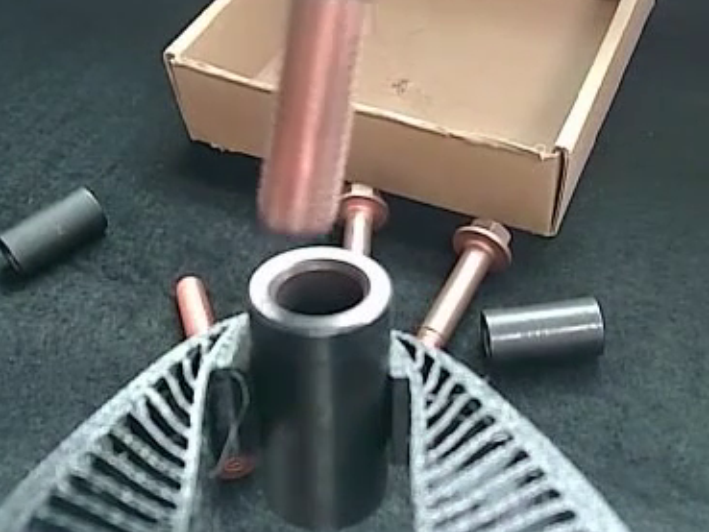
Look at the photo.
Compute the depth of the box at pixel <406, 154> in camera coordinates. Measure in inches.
about 12.0in

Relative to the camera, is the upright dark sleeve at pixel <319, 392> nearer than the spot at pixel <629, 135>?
yes

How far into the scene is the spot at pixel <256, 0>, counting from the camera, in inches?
about 14.8in

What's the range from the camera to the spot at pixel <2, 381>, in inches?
about 11.7in

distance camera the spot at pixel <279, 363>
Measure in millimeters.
about 115mm

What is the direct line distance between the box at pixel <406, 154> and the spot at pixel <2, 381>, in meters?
about 0.159m

